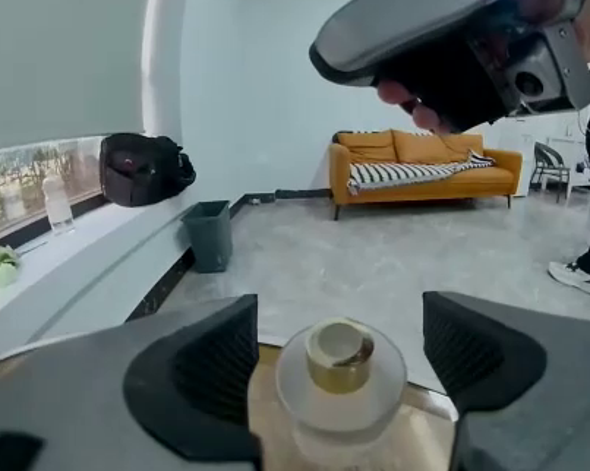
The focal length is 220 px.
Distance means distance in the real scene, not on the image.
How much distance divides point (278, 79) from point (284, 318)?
196.8 centimetres

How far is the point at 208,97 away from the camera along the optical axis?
1.25m

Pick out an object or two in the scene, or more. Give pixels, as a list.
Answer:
- small container (343, 381)

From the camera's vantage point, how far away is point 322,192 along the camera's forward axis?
226.4cm

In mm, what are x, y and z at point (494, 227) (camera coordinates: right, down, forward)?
(1538, 7, 1309)

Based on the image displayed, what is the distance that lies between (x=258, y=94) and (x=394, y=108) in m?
1.38

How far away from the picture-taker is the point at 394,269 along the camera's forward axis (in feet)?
3.63

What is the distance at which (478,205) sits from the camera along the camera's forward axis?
1698 millimetres

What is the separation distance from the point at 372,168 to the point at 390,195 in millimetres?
250

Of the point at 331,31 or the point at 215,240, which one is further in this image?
the point at 215,240

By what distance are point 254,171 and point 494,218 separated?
7.582 feet

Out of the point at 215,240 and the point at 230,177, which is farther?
the point at 230,177

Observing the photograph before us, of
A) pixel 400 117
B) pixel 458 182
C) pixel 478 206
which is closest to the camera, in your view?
pixel 458 182

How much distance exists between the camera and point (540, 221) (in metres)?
1.23

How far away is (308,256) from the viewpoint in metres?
1.31

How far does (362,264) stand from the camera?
1.19m

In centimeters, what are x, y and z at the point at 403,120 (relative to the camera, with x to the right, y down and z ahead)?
(109.4, -117.2, 187.4)

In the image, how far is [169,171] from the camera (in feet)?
2.79
